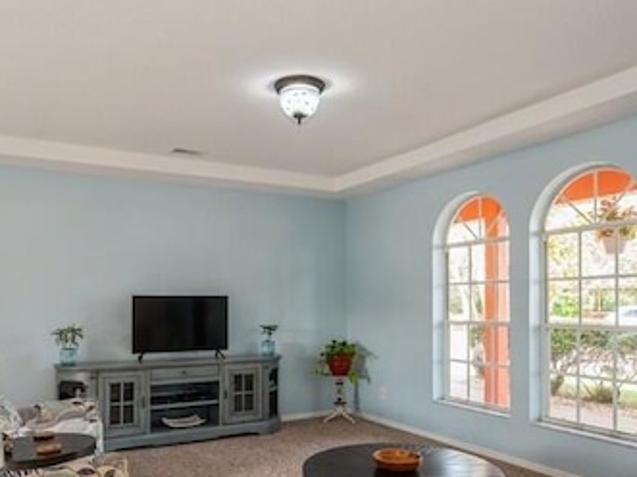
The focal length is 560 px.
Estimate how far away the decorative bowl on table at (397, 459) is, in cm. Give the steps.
Opposite edges: (372, 456), (422, 457)
Physical size ≈ 26.7 cm
Size in the image = √((422 − 372)² + (457 − 456)²) = 50 px
Depth = focal length × physical size ÷ size in the image = 560 × 26.7 ÷ 50 = 299.0 cm
